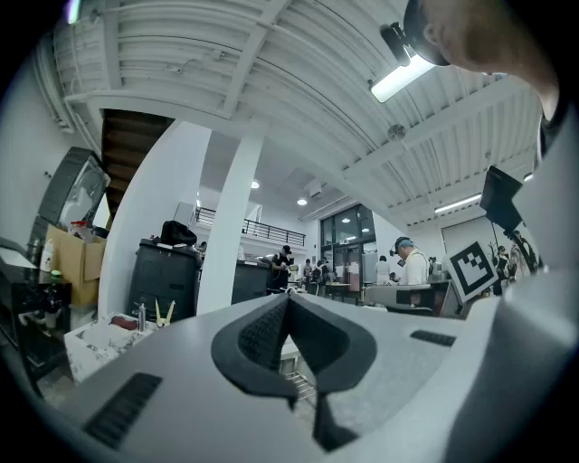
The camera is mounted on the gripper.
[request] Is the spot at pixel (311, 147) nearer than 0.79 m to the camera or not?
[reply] No
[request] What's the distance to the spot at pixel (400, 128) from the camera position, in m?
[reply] The depth is 0.906 m.
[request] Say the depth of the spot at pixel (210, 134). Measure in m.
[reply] Maybe 2.404 m.
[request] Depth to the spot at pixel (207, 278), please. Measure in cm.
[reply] Estimated at 75.1 cm.
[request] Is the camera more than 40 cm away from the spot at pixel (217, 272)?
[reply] Yes
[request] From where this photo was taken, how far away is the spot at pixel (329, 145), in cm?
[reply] Maybe 168.9 cm.
